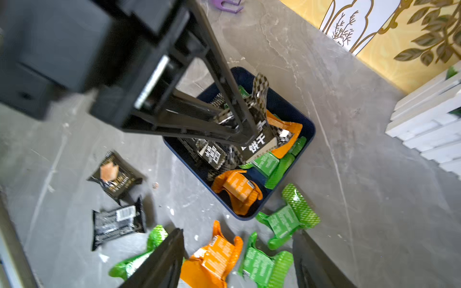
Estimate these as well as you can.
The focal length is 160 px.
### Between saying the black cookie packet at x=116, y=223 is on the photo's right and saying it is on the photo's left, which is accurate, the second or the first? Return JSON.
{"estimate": "the second"}

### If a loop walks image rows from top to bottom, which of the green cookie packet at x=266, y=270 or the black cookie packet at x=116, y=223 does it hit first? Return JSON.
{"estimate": "the black cookie packet"}

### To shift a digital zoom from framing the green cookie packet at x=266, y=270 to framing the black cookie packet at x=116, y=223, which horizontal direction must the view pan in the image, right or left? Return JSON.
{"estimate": "left"}

